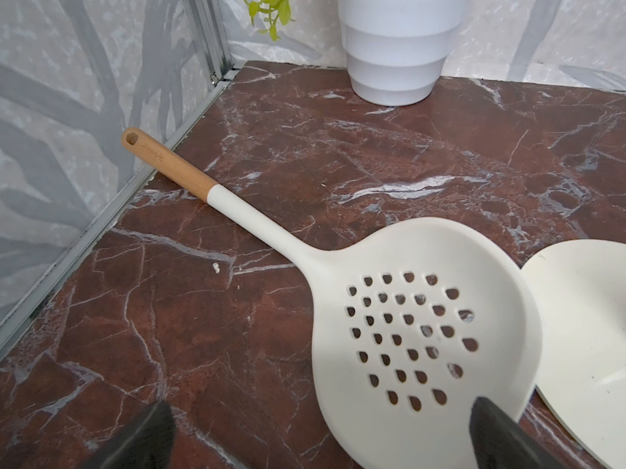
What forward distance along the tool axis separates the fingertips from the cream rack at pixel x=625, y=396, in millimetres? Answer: 40
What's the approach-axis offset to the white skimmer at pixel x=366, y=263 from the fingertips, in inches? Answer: 3.7
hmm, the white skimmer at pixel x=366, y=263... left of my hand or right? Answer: right
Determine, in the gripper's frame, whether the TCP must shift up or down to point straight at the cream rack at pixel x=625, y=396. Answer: down
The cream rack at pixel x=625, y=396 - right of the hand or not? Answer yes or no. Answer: yes
